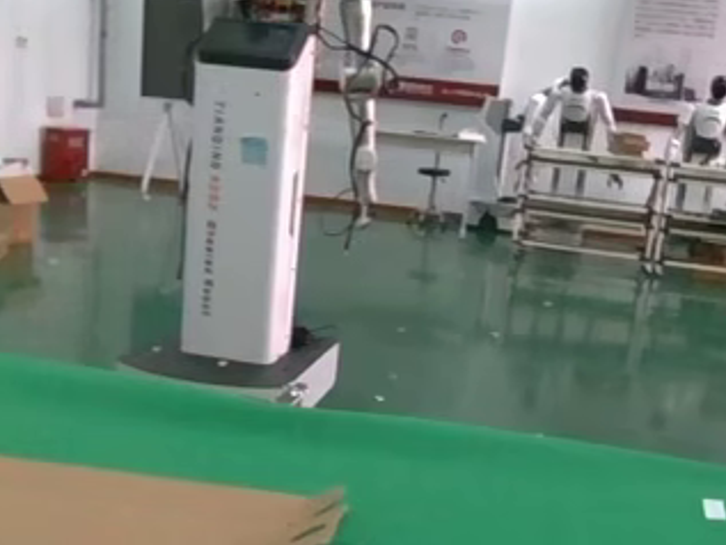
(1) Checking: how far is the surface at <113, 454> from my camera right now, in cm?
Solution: About 70cm.
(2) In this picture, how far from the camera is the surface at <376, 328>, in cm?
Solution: About 413cm.
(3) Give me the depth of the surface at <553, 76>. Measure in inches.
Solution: About 257in.
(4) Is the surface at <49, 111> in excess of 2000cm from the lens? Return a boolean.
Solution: False
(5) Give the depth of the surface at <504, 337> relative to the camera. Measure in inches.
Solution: About 162in.
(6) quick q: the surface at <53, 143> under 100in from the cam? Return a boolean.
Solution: False
